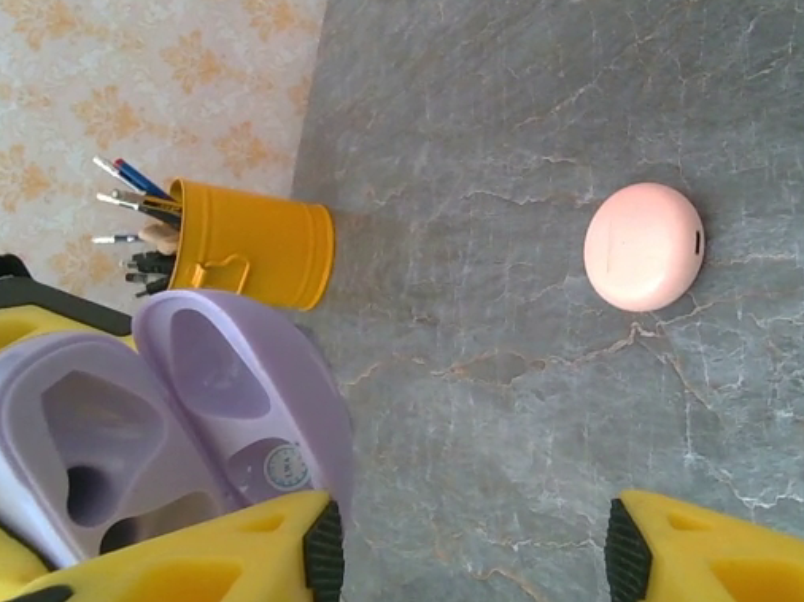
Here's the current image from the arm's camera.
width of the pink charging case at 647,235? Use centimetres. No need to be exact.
5
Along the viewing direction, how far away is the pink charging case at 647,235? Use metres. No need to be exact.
0.23
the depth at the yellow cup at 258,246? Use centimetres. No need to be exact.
46
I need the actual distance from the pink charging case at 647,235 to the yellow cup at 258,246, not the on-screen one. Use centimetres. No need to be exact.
33
